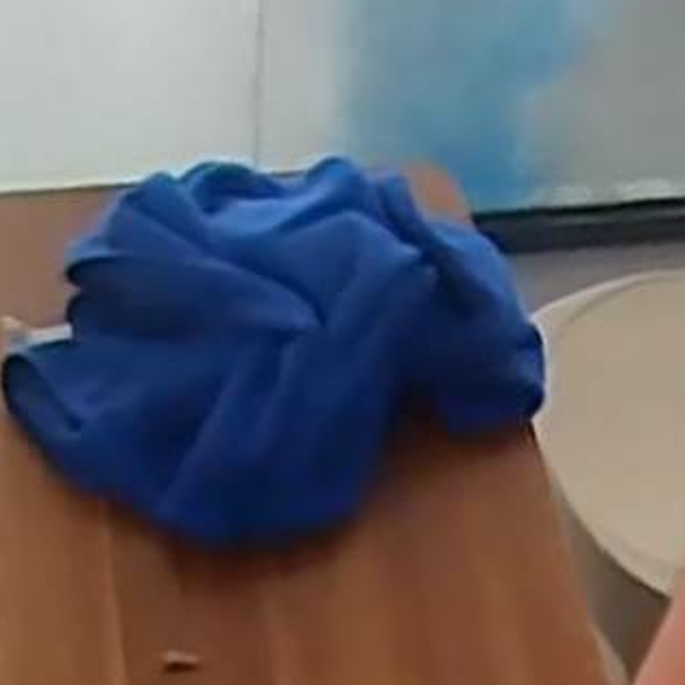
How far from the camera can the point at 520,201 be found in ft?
6.269

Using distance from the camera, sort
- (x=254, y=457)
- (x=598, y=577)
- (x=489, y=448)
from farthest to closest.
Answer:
(x=598, y=577) > (x=489, y=448) > (x=254, y=457)

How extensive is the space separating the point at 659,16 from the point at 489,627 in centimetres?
115.5

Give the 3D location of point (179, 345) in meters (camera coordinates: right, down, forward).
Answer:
(-0.067, 0.001, 0.709)

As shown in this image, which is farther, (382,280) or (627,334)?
(627,334)

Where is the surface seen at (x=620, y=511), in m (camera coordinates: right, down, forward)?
(0.172, 0.104, 1.088)

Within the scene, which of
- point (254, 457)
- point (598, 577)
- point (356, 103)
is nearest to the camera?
point (254, 457)

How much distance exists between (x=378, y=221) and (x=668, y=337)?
47.0 cm

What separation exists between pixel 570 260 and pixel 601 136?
0.199 meters

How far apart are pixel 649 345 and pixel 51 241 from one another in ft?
1.500

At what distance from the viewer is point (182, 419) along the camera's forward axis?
0.680 metres

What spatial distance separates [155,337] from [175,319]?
12mm

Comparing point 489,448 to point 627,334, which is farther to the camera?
point 627,334

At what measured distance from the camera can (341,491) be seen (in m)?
0.682

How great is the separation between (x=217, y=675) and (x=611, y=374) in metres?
0.547

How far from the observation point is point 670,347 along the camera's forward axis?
1.148m

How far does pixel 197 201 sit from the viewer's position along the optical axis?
759mm

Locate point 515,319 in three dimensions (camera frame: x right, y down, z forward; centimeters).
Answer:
(7.3, -1.0, 73.5)

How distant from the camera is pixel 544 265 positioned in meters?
1.978

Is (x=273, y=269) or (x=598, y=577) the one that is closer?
(x=273, y=269)

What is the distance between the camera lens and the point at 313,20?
1.680m

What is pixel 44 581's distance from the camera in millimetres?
674

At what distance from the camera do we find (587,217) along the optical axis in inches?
76.79
